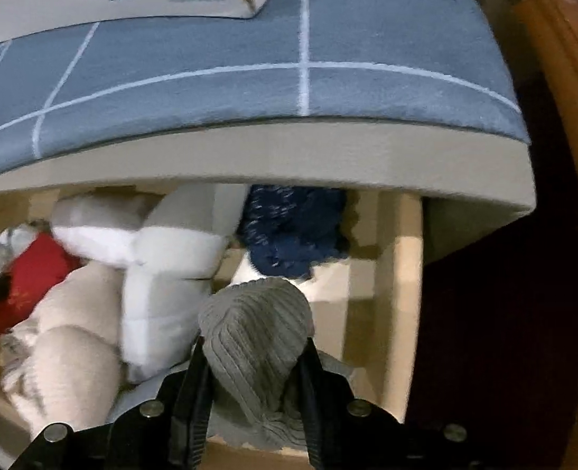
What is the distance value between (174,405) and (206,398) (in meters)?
0.014

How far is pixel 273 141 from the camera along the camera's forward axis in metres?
0.103

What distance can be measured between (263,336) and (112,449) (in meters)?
0.060

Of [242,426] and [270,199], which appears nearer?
[242,426]

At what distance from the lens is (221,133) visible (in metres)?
0.106

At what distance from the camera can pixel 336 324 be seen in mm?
233

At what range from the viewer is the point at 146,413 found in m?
0.068

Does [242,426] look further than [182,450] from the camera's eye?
Yes

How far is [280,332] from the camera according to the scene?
0.106m

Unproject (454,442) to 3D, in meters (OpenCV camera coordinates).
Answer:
(0.043, 0.050, 0.061)

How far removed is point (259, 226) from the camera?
0.758 ft

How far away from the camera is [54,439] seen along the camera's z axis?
5.2cm

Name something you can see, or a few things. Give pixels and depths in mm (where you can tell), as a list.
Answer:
- grey ribbed roll (257,332): 103 mm
- red roll (40,269)

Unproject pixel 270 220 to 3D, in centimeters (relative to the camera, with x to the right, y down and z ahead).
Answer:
(-1.3, -1.0, 23.2)

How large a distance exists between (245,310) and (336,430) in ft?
0.169

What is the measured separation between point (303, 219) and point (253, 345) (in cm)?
14.5

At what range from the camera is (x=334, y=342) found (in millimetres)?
230

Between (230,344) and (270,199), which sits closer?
(230,344)
